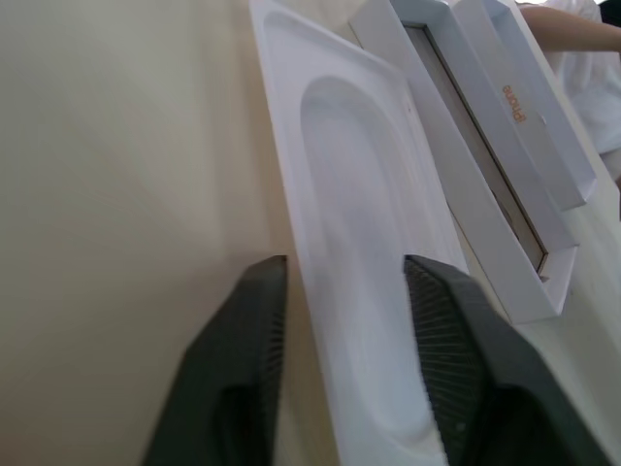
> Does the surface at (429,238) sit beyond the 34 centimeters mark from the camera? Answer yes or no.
no
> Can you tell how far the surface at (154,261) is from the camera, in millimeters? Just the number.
90
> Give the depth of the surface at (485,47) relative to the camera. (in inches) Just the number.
11.9
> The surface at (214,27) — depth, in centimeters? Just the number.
13.1
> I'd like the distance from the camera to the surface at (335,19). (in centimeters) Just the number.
19.3
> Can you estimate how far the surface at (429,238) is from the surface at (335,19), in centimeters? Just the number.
11.9
